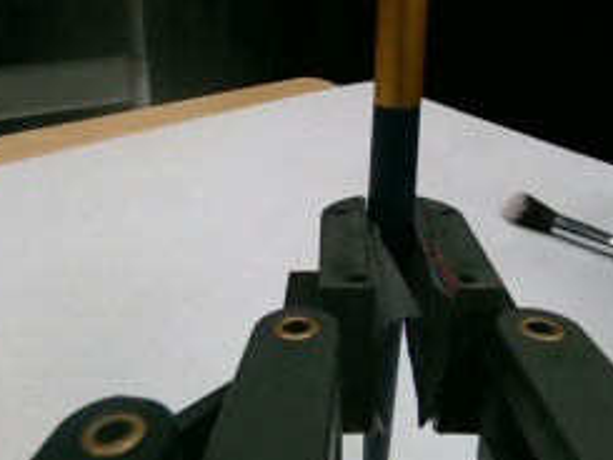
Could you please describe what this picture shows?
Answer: Dark gripper jaws with brass-coloured rings are seen close up around a slender upright object, above a white surface with a wooden edge and a soft-tipped brush lying to the right.
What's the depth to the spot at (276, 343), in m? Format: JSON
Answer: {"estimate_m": 0.07}
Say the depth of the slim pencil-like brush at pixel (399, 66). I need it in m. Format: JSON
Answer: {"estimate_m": 0.09}
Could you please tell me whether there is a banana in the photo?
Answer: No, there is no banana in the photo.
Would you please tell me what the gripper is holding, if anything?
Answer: A slender dark and gold stick
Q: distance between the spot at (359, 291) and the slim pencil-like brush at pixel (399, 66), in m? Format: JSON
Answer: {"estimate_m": 0.04}
